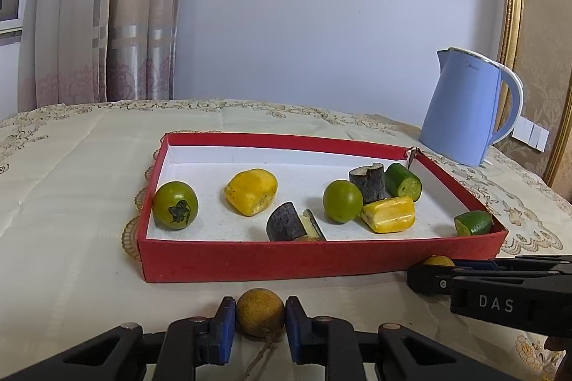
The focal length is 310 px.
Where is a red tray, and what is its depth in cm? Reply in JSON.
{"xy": [304, 260], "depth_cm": 18.8}
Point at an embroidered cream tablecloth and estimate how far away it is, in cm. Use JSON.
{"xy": [35, 203], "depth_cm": 23.4}
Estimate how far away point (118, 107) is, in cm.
51.9
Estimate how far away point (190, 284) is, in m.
0.188
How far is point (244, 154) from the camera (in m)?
0.335
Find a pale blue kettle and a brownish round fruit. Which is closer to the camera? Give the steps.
Pale blue kettle: pixel (466, 108), depth: about 47.6 cm
Brownish round fruit: pixel (261, 316), depth: about 14.5 cm
Comparison: 14.5 < 47.6
Closer to the camera: brownish round fruit
